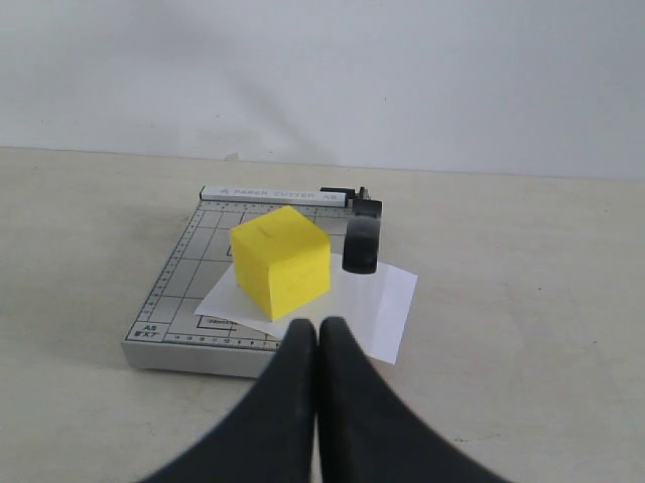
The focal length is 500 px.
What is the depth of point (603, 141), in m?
0.629
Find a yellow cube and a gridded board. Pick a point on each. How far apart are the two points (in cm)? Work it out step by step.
Yellow cube: pixel (280, 251), depth ~ 39.9 cm
Gridded board: pixel (168, 337), depth ~ 40.4 cm
Gap across the image ~ 11.5 cm
Depth gap = 40.4 - 39.9 = 0.5 cm
Straight-line distance = sqrt(gap across the image**2 + depth gap**2) = sqrt(11.5**2 + 0.5**2) = 11.5 cm
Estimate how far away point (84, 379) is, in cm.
41.6
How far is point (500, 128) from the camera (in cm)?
63.7
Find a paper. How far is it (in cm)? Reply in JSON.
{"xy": [375, 301], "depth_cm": 43.7}
